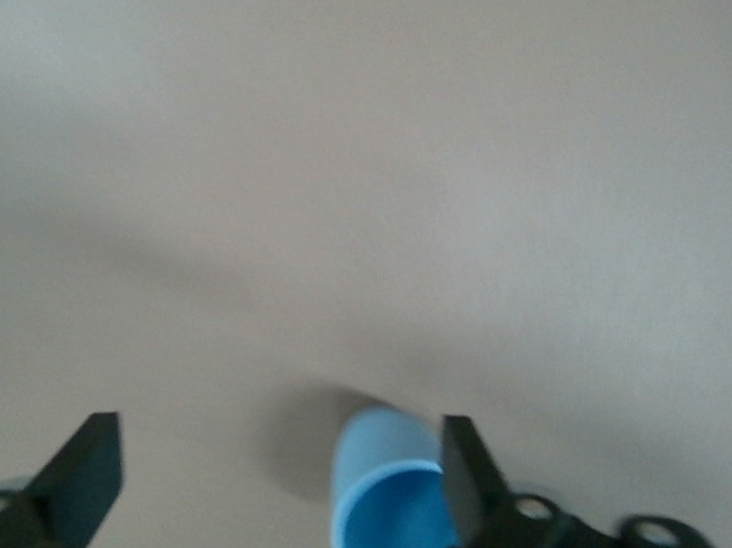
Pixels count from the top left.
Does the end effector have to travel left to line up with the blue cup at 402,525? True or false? false
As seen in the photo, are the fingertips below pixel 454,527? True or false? False.
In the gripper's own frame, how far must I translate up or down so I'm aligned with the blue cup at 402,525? It's 113 mm down in the gripper's frame.
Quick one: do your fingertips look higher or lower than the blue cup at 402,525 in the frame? In the frame, the fingertips appear higher than the blue cup at 402,525.
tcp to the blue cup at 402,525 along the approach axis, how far 145 mm more.
